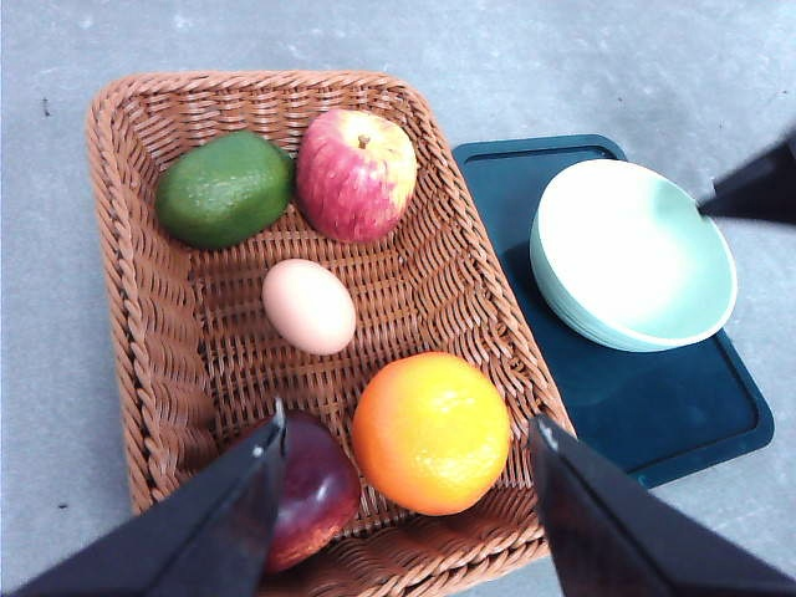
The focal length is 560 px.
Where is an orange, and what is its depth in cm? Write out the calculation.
Pixel: (432, 434)
Endpoints: (369, 382), (493, 482)
Size in pixels = √((493 − 369)² + (482 − 382)²) = 159 px
True size ≈ 7.5 cm
Depth = focal length × true size / size in pixels = 560 × 7.5 / 159 = 26.4 cm
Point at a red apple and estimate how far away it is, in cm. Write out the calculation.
Pixel: (357, 164)
Endpoints: (344, 241), (366, 112)
Size in pixels = √((366 − 344)² + (241 − 112)²) = 131 px
True size ≈ 7.7 cm
Depth = focal length × true size / size in pixels = 560 × 7.7 / 131 = 32.9 cm
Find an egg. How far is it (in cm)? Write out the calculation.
Pixel: (307, 304)
Endpoints: (271, 268), (346, 344)
Size in pixels = √((346 − 271)² + (344 − 268)²) = 107 px
True size ≈ 5.8 cm
Depth = focal length × true size / size in pixels = 560 × 5.8 / 107 = 30.4 cm
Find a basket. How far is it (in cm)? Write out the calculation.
Pixel: (203, 361)
Endpoints: (116, 356), (516, 306)
Size in pixels = √((516 − 116)² + (356 − 306)²) = 403 px
True size ≈ 19.8 cm
Depth = focal length × true size / size in pixels = 560 × 19.8 / 403 = 27.5 cm
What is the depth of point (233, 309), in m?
0.32
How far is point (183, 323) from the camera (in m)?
0.30
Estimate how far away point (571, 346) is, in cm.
38.7
